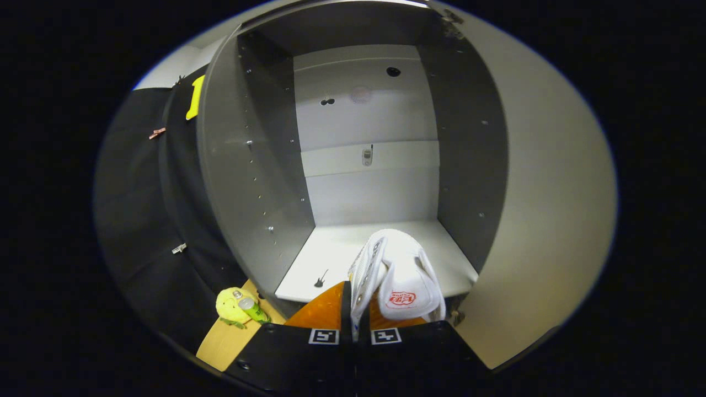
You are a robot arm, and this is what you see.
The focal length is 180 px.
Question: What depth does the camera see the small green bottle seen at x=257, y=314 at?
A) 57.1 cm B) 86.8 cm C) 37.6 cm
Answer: C)

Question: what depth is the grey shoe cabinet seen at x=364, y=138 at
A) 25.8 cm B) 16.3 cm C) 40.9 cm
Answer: C)

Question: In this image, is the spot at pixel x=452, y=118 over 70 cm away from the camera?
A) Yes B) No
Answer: B)

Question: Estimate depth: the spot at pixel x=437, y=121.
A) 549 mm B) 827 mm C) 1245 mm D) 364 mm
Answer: D)

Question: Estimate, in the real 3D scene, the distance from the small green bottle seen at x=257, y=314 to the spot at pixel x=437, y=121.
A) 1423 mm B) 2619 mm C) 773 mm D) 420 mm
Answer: C)

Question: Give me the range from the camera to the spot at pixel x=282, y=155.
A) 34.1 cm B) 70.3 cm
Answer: A)

